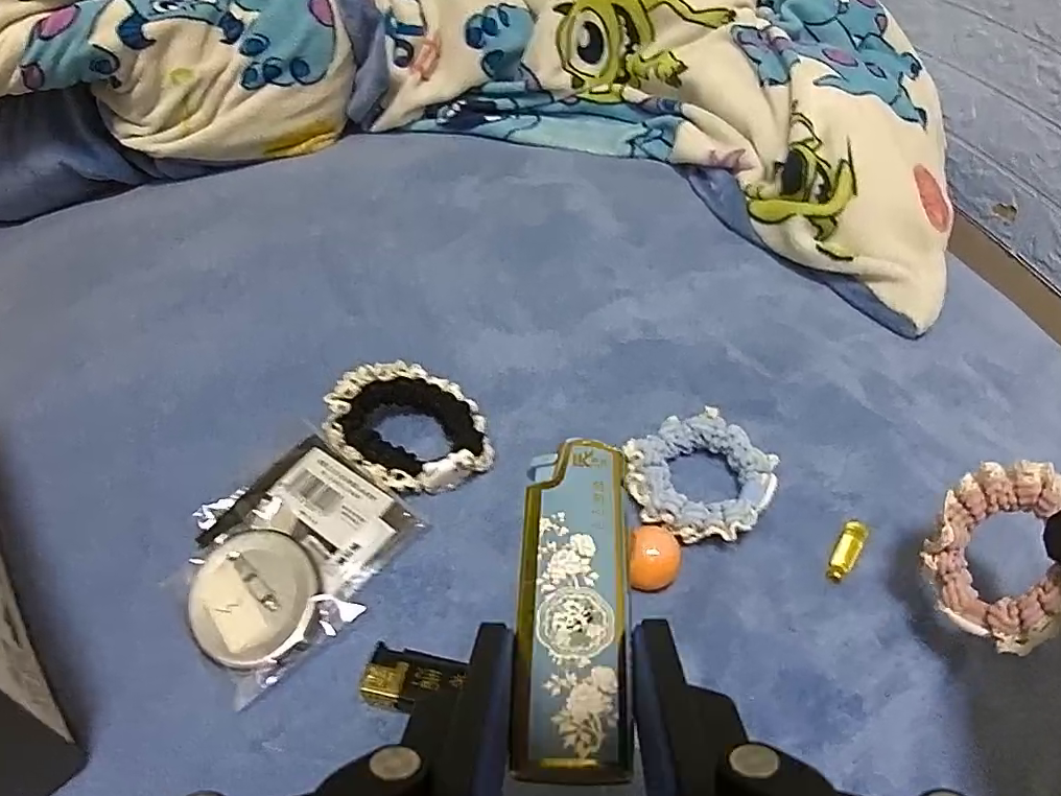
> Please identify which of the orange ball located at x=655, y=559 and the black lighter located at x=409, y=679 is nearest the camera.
the black lighter
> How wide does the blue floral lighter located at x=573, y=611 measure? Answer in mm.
22mm
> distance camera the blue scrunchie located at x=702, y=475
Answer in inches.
10.9in
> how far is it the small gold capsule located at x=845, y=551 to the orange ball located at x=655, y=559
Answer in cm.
8.8cm
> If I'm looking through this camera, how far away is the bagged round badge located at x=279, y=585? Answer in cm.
21.4cm
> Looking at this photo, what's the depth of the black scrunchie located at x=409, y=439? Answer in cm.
27.8cm
